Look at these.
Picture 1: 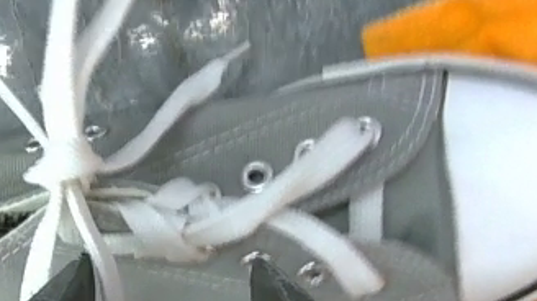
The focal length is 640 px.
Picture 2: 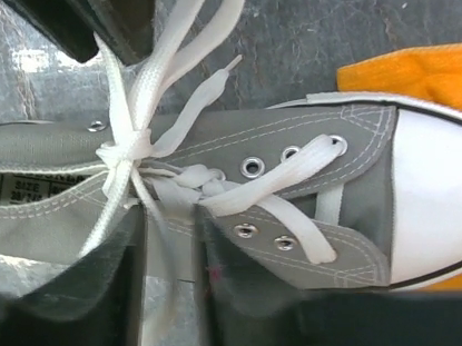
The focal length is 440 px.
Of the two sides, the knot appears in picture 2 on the left.
